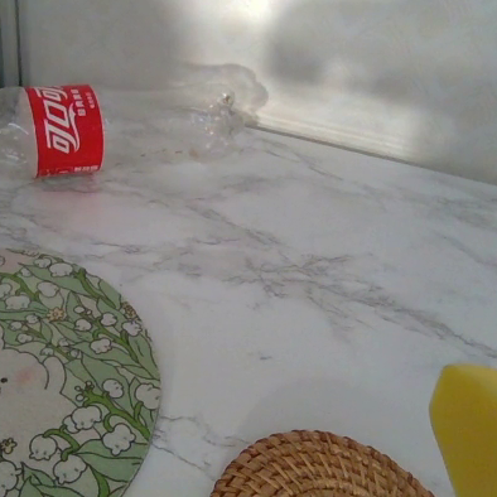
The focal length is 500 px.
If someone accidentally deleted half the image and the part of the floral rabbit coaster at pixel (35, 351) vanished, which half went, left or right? left
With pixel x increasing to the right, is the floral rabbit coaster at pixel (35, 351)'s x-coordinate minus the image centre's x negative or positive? negative
